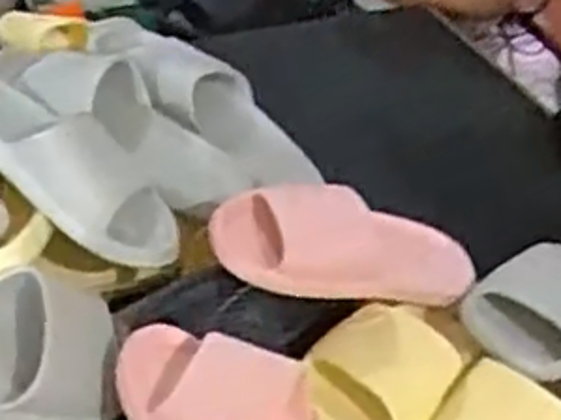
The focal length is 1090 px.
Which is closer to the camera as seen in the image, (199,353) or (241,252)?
(199,353)

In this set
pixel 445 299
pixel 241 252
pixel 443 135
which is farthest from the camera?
pixel 443 135

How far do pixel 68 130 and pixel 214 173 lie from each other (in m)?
0.161

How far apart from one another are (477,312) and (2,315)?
1.251 ft

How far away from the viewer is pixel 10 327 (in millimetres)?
751

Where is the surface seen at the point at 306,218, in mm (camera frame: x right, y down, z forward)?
(20, 7, 878)

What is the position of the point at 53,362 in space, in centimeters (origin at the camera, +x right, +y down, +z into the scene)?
(-15.7, 10.6, 75.1)

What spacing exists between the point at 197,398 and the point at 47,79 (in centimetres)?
36.6

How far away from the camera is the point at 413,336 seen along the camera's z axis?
85.2cm

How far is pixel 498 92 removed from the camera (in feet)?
3.930

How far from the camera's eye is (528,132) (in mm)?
1166

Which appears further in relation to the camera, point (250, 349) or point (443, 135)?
point (443, 135)

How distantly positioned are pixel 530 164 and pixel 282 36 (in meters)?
0.329

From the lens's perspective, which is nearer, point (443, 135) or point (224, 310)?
point (224, 310)

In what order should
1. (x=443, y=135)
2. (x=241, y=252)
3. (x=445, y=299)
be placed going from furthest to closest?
1. (x=443, y=135)
2. (x=445, y=299)
3. (x=241, y=252)

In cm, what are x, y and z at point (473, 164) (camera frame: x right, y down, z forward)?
(20.5, -5.0, 119.5)

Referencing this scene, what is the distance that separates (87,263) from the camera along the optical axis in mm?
909

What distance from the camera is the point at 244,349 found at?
0.770 m

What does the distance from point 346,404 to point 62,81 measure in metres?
0.388

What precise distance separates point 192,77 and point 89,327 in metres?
0.341

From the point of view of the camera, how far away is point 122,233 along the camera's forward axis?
0.836m

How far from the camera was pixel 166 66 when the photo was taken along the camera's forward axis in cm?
104.3

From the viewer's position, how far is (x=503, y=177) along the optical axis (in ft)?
3.914
